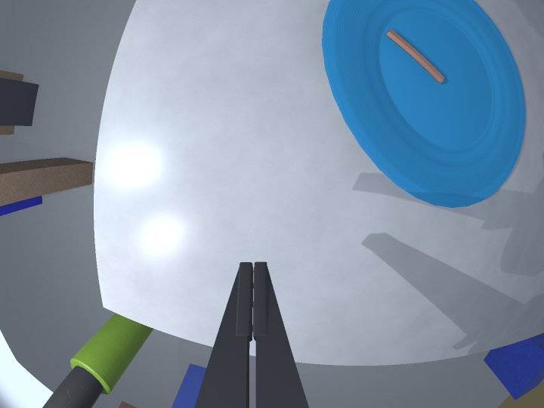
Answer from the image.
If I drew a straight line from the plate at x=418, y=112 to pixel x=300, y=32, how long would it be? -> 11.9cm
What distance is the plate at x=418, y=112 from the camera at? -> 16.5cm
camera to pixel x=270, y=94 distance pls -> 17.3cm
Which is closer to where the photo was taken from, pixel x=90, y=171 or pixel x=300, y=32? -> pixel x=300, y=32
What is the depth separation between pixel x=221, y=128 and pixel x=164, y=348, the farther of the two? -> 114.3cm
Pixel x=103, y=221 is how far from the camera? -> 20.1cm
